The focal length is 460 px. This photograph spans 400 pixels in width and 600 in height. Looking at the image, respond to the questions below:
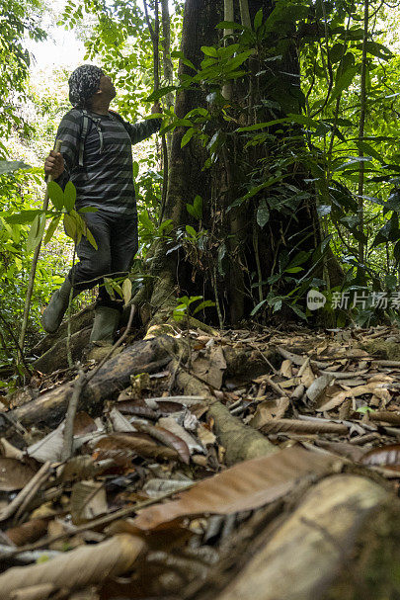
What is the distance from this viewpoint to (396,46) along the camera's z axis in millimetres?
11940

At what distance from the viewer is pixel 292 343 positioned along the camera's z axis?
2.08m

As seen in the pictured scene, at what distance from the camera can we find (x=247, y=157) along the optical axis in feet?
10.1

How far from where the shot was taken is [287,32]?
304cm

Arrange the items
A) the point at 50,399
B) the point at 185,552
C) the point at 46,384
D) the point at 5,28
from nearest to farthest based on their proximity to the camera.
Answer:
the point at 185,552 → the point at 50,399 → the point at 46,384 → the point at 5,28

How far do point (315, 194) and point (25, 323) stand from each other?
2.02 m

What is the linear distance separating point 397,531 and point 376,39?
6.91m

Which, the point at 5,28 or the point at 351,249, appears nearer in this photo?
the point at 351,249

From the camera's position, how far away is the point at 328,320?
3.16 metres

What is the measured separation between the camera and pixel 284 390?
1.54 m

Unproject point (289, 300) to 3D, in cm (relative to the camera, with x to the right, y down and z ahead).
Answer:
(59, 0, 305)

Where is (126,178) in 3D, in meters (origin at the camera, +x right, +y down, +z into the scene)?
(-0.55, -0.91, 3.49)

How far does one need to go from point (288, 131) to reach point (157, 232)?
45.3 inches

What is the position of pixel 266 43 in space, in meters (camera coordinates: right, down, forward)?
(0.45, -1.73, 3.12)

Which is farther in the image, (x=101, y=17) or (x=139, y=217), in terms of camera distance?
(x=101, y=17)

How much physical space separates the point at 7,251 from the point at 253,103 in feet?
6.74

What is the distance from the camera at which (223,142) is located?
2792 millimetres

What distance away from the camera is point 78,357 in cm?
339

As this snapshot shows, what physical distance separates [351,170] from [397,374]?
4.39ft

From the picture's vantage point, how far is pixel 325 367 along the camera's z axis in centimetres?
172

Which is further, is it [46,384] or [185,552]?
[46,384]

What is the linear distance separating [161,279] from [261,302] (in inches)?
32.3

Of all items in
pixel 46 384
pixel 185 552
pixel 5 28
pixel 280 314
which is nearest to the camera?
pixel 185 552
